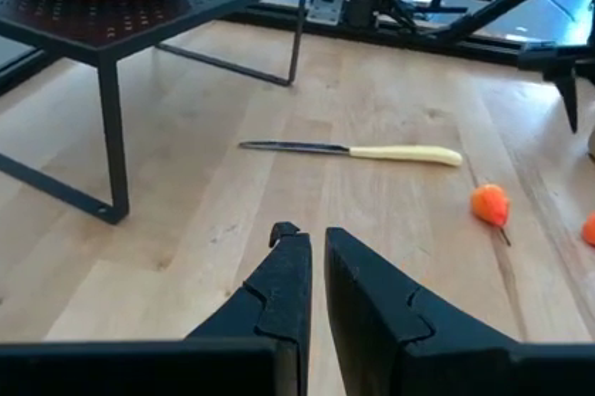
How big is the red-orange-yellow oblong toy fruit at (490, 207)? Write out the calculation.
True size ~ 3.2 cm
Endpoints: (490, 185), (490, 223)
Size in the image = 223 - 185 = 38 px
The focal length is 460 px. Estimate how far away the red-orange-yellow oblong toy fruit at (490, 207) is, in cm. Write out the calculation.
Depth = focal length * true size / size in the image = 460 * 3.2 / 38 = 38.7 cm
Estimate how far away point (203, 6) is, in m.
0.354
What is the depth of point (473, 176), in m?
0.444
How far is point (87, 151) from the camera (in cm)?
41.6
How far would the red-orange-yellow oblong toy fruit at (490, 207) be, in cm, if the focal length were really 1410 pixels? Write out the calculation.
Depth = focal length * true size / size in the image = 1410 * 3.2 / 38 = 118.7 cm
